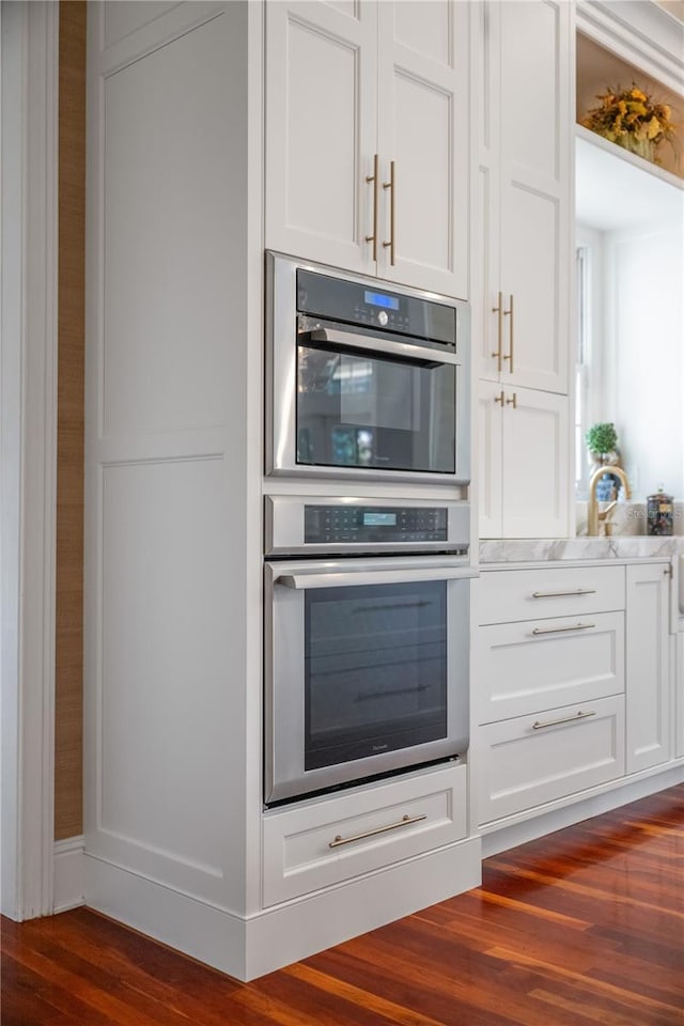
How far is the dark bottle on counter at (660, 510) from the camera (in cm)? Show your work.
Edges: (660, 489), (660, 536)
Physical size ≈ 20.1 cm
Size in pixels = 536 - 489 = 47 px
Focal length ≈ 990 px
Depth = focal length · physical size / size in pixels = 990 · 20.1 / 47 = 423.4 cm
